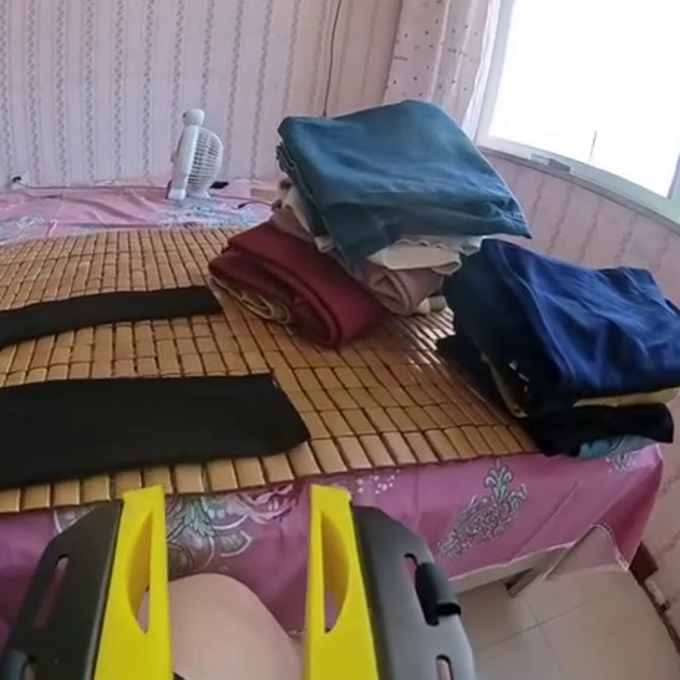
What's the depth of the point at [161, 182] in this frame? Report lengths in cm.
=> 186.5 centimetres
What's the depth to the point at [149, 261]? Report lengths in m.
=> 0.813 metres
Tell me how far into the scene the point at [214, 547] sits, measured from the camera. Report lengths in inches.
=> 12.4 inches
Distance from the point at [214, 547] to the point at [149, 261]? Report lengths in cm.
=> 67.1 centimetres
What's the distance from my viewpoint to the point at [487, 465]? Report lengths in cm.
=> 45.9 centimetres
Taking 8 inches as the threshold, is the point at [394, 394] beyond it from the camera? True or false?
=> True
